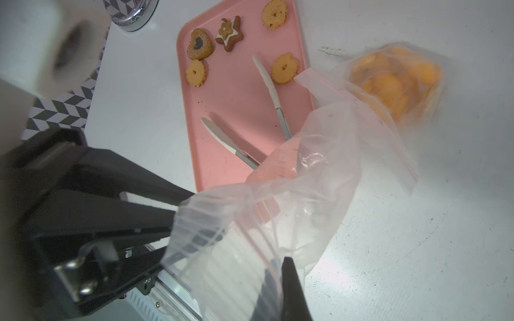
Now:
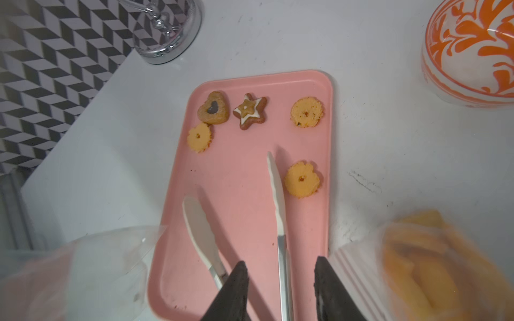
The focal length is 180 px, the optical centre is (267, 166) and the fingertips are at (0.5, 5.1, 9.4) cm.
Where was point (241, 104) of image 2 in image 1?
[220, 28]
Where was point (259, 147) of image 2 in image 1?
[245, 60]
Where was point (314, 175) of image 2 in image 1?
[292, 60]
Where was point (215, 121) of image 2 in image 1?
[204, 54]
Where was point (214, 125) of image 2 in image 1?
[205, 59]
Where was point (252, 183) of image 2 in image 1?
[248, 90]
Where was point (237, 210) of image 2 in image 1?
[242, 114]
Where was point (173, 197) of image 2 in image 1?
[192, 127]
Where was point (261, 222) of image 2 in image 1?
[263, 115]
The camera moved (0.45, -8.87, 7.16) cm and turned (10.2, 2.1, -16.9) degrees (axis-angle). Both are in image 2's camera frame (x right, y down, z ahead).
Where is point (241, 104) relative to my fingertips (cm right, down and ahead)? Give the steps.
In image 1: (220, 28)
Lens distortion: small, but non-square pixels can throw off triangulation
Depth by eye ≈ 25.6 cm
Right of the camera ≈ -3.6 cm
Down from the camera ≈ -8.3 cm
Offset = (right, down, depth) − fingertips = (-3.6, -8.3, 25.6) − (0.5, 5.1, 9.4) = (-4.1, -13.4, 16.2) cm
Between the fingers? no
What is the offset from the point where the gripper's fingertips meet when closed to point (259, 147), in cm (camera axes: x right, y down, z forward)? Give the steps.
In image 1: (245, 60)
Lens distortion: small, but non-square pixels can throw off triangulation
Depth by eye ≈ 24.4 cm
Right of the camera ≈ -1.0 cm
Down from the camera ≈ -2.4 cm
Offset = (right, down, depth) − fingertips = (-1.0, -2.4, 24.4) − (0.5, 5.1, 9.4) = (-1.5, -7.5, 15.0) cm
Between the fingers? no
